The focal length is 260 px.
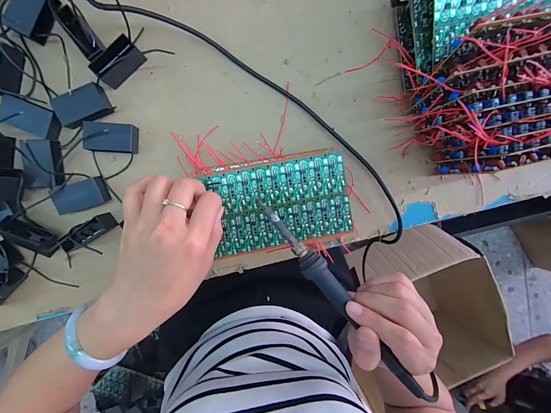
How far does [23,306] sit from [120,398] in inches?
21.61

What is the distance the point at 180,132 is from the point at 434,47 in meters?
0.275

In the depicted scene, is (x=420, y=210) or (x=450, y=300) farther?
(x=450, y=300)

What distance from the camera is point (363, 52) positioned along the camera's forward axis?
11.86 inches

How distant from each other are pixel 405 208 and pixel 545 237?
48.04 inches

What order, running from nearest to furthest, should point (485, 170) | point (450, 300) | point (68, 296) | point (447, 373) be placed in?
1. point (485, 170)
2. point (68, 296)
3. point (450, 300)
4. point (447, 373)

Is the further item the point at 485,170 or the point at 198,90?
the point at 198,90

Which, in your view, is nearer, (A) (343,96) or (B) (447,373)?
(A) (343,96)

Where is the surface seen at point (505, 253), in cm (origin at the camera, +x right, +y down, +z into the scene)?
(101.7, 20.7, 116.7)

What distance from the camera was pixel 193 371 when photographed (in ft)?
1.115

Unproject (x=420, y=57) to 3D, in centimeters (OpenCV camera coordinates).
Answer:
(14.9, -15.4, 27.2)

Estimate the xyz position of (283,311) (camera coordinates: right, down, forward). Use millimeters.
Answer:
(12, 164, 411)

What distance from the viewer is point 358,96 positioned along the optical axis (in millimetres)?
309

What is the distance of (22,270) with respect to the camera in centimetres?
29.5

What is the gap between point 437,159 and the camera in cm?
31.4

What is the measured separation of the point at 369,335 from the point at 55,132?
35.6cm

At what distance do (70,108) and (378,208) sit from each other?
1.165ft

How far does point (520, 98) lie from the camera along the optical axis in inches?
8.96

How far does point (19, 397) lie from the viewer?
247 millimetres

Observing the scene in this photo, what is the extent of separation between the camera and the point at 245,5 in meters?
0.288

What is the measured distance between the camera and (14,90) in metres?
0.270

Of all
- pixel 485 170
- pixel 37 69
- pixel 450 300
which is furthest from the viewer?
pixel 450 300

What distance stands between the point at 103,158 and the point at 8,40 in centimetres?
13.2
